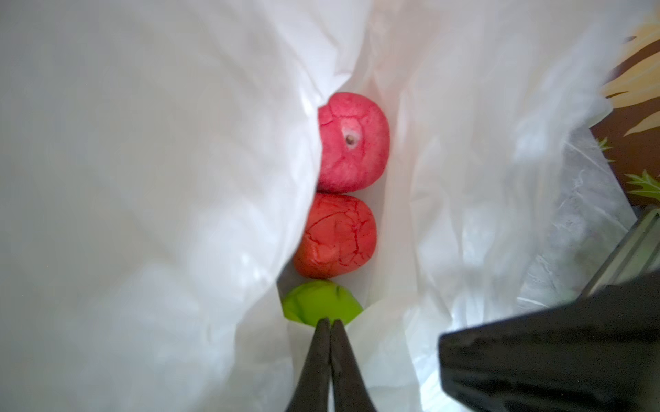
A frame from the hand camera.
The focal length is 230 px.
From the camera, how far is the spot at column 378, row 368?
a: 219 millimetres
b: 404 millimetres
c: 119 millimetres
c
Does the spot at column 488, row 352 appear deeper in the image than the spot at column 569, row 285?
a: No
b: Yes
a
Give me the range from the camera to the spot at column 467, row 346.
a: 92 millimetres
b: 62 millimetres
b
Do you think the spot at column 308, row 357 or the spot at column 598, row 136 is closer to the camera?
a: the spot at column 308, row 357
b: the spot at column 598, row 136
a
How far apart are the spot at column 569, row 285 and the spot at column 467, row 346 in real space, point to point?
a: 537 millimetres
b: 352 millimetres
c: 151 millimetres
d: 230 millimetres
b
